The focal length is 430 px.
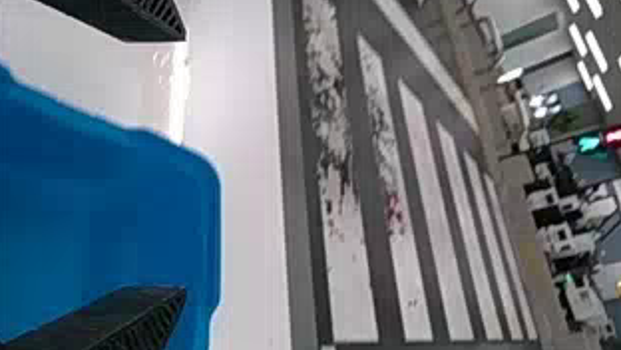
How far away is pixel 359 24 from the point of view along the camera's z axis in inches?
136.44

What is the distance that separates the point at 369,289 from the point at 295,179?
0.718 m

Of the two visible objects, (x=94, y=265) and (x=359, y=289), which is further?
(x=359, y=289)

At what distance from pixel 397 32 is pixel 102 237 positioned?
4471 mm

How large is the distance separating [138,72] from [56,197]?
0.512ft

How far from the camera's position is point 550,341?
560.2cm

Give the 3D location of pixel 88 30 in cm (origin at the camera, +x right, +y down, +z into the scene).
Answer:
(-20.1, -13.2, 40.2)

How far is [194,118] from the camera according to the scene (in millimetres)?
478

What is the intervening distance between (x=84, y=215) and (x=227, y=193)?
0.160 metres

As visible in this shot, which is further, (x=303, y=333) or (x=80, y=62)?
(x=303, y=333)

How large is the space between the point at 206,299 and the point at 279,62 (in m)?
2.012

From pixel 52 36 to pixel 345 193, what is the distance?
79.55 inches

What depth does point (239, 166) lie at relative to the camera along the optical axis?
0.515 metres

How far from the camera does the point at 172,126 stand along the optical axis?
44.7 cm

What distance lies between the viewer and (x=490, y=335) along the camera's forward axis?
12.250ft

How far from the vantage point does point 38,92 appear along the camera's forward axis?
0.276m

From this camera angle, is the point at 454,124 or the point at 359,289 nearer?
the point at 359,289

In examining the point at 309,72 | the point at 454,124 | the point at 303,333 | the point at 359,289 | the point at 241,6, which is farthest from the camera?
the point at 454,124

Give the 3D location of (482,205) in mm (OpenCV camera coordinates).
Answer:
(2098, 376, 5128)

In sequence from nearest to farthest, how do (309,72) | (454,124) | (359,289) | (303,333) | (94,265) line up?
(94,265)
(303,333)
(359,289)
(309,72)
(454,124)

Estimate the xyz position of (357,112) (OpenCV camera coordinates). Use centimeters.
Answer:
(31.4, -41.7, 284.3)

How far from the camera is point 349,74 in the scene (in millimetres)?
2950

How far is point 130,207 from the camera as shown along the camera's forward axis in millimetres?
363
